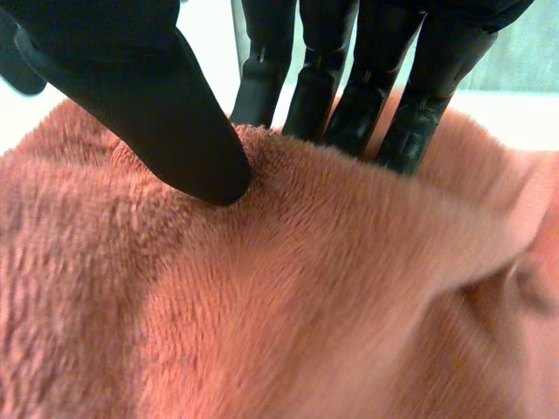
[request] Estimate, in the real 3D scene, the distance from the spot at (x=229, y=19) to the spot at (x=219, y=37). No need to be exact.
[reply] around 2 in
[request] camera distance: the spot at (x=215, y=38) less than the spot at (x=532, y=84)? Reply YES or NO.
[reply] NO
[request] Which has more distance from the camera: the spot at (x=229, y=19) or the spot at (x=492, y=48)?
[reply] the spot at (x=229, y=19)
[request] Where along the depth axis is the spot at (x=223, y=52), counting from the camera? No need to be exact.
[reply] around 35 in
[request] Please tell me the depth of the spot at (x=196, y=47) as seen from the camera. No need to be exact.
[reply] around 32 in
[request] The spot at (x=223, y=52) is how far from the spot at (x=492, y=48)? No need to be exact.
[reply] around 24 in
[request] At what distance from the camera does the spot at (x=219, y=37) appear? No need to be exact.
[reply] around 34 in
